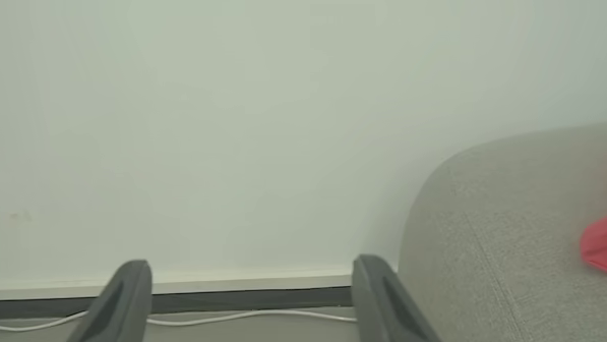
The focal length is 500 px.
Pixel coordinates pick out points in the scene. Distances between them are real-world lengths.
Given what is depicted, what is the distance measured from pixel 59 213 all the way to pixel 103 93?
22.5 centimetres

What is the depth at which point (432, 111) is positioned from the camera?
2.178 ft

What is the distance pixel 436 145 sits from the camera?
27.06 inches

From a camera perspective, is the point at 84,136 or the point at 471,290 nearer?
the point at 471,290

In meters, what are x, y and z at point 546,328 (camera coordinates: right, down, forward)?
(0.139, 0.091, 0.296)

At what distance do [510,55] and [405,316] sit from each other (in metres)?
0.601

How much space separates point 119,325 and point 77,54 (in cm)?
62.4

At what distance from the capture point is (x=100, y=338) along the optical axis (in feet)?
0.265

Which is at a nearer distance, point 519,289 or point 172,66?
point 519,289

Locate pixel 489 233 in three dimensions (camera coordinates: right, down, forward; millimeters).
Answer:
(138, 48, 390)

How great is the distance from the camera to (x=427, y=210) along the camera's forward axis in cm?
49.1

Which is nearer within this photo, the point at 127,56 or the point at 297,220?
the point at 127,56

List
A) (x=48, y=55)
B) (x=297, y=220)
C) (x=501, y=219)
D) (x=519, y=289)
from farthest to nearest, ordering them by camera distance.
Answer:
(x=297, y=220) > (x=48, y=55) > (x=501, y=219) > (x=519, y=289)

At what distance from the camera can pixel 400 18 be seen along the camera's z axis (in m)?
0.608

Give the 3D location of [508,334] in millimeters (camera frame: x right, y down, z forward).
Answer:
(124, 99, 309)

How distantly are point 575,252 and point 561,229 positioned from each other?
27 mm

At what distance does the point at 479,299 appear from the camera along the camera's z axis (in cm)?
35.0

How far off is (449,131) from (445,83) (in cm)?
6.6

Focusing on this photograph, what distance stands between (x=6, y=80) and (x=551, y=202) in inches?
25.42

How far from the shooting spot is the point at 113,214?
74.6 centimetres

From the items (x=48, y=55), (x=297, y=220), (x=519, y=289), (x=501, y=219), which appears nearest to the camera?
(x=519, y=289)

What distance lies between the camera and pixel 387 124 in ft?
2.210

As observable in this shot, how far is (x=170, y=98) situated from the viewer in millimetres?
653
